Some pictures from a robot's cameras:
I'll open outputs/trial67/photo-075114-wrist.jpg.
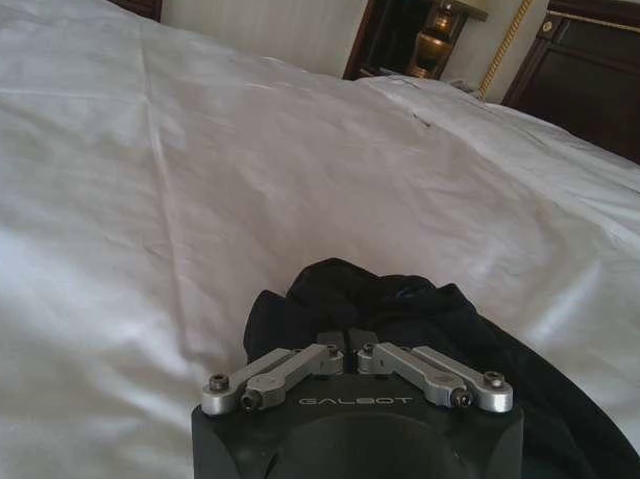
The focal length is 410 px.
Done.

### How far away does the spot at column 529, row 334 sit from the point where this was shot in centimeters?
41 centimetres.

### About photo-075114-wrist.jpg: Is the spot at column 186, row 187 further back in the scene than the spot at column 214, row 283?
Yep.

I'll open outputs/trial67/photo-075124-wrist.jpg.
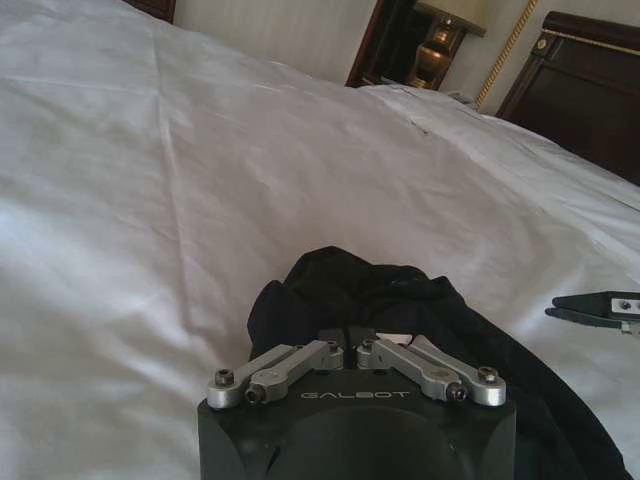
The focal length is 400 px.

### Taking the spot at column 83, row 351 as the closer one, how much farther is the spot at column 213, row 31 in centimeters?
272 centimetres.

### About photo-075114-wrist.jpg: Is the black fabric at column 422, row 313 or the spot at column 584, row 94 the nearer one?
The black fabric at column 422, row 313.

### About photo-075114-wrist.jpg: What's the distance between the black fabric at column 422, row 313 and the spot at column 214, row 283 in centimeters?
14 centimetres.

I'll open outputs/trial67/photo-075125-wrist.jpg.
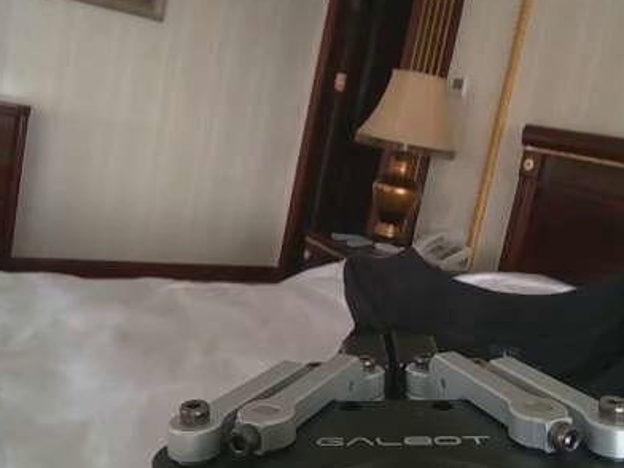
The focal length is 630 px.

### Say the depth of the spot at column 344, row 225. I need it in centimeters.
387 centimetres.

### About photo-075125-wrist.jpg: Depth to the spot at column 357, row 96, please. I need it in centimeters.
369 centimetres.

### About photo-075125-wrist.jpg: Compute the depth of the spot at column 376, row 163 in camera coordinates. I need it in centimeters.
380 centimetres.

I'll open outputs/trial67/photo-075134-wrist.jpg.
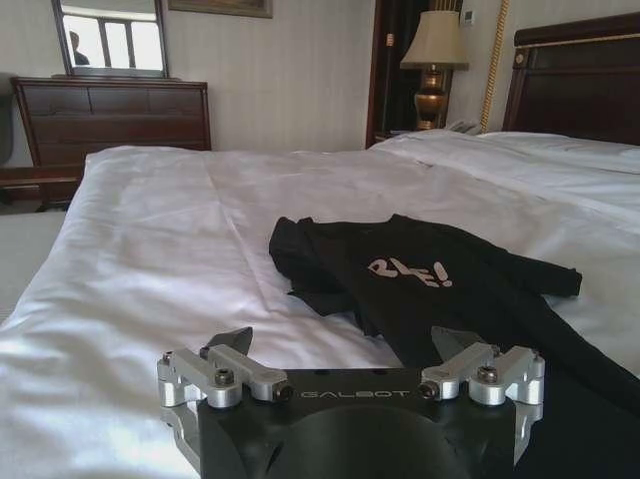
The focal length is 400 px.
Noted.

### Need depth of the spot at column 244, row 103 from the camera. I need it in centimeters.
341 centimetres.

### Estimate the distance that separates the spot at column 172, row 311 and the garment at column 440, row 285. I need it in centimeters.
36 centimetres.

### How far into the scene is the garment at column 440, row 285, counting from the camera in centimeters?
56 centimetres.

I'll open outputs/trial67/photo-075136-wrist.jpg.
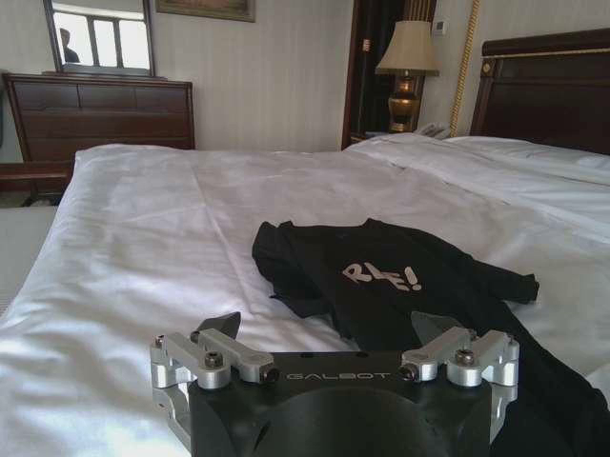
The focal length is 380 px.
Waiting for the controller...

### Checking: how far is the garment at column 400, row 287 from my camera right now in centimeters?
58 centimetres.

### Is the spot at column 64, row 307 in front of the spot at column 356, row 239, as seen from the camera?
Yep.

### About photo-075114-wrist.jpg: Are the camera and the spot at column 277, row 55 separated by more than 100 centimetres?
Yep.

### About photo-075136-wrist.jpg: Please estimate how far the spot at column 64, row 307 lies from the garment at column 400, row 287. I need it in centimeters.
46 centimetres.

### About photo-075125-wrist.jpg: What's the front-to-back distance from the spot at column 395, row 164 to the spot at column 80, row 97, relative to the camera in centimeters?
53 centimetres.

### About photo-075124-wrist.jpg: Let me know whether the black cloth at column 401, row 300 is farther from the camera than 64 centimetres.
Nope.

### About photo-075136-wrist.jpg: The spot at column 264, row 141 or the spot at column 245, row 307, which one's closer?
The spot at column 245, row 307.

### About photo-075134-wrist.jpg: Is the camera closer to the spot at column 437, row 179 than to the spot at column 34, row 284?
Nope.

